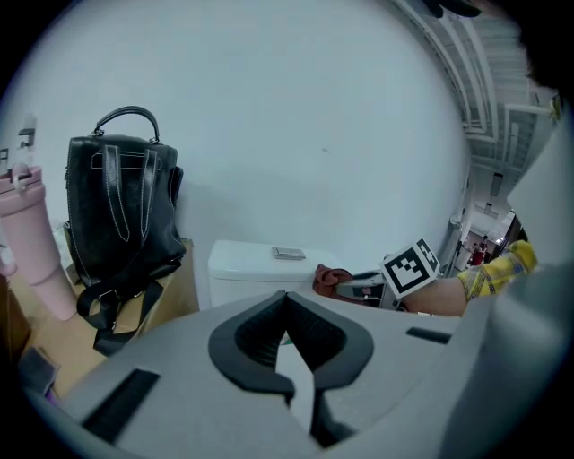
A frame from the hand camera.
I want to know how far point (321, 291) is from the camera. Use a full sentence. Seen from the camera, point (321, 291) lies at a depth of 28.6 cm.
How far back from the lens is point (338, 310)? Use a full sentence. Relative to the camera, point (338, 310) sits at a depth of 7.3 cm.
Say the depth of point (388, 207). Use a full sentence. Seen from the camera, point (388, 207) lies at a depth of 61.2 cm.
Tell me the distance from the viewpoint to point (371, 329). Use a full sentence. The z-distance from the camera to point (371, 329) is 5.2 cm.
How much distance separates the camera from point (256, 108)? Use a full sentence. Along the camera's viewing axis, point (256, 108) is 32.3 cm out.
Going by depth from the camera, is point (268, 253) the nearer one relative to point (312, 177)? yes
